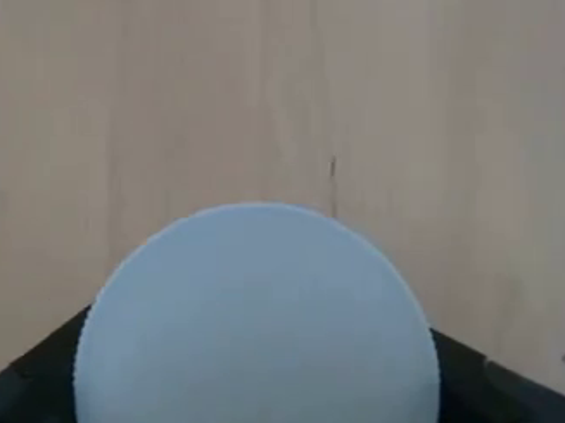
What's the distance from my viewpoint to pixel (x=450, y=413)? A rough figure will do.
About 0.07 metres.

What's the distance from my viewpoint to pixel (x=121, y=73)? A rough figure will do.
About 0.17 metres.

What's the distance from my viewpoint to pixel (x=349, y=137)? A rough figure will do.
About 0.16 metres.

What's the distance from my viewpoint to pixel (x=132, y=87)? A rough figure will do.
About 0.17 metres.

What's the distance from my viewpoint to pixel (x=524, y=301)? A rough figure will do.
About 0.15 metres.

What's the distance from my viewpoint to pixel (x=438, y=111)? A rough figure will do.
About 0.16 metres.

